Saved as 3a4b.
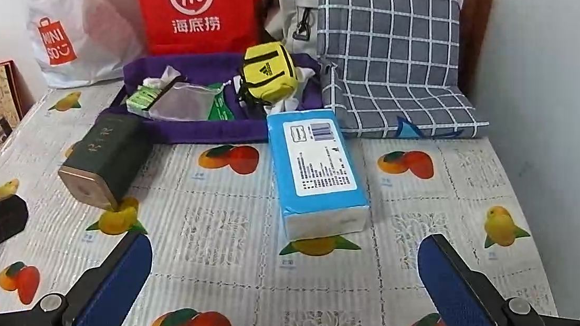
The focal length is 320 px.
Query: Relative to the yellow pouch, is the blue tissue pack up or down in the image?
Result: Down
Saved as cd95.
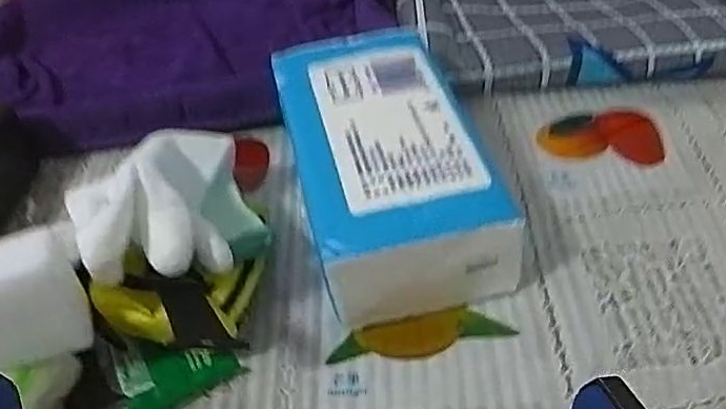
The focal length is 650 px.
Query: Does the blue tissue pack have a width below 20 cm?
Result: Yes
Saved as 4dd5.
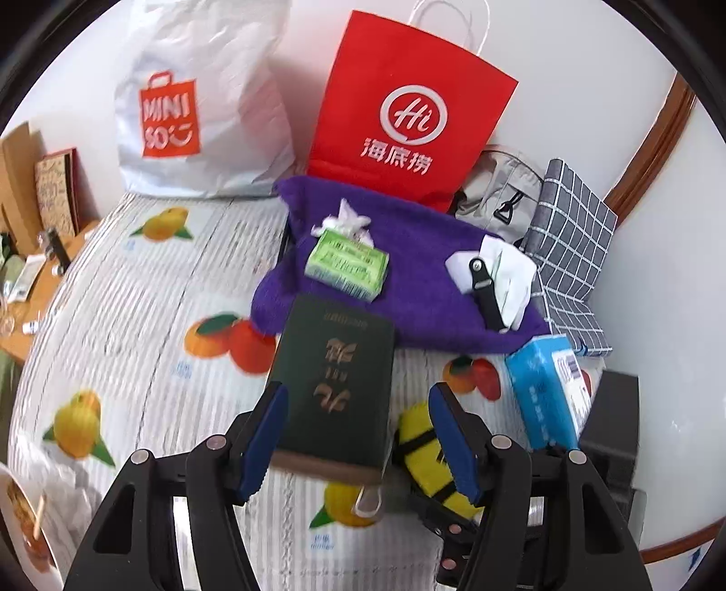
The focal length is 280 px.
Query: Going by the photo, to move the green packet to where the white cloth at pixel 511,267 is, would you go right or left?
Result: Right
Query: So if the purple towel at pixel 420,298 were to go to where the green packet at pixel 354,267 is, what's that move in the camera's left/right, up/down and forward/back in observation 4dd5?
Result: Left 7.4 cm, up 2.5 cm, back 4.9 cm
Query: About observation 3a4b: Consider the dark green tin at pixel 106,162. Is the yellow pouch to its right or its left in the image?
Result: Right
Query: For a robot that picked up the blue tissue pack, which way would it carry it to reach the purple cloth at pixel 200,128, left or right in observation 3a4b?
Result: Left
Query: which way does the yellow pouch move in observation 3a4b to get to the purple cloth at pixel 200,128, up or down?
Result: Down
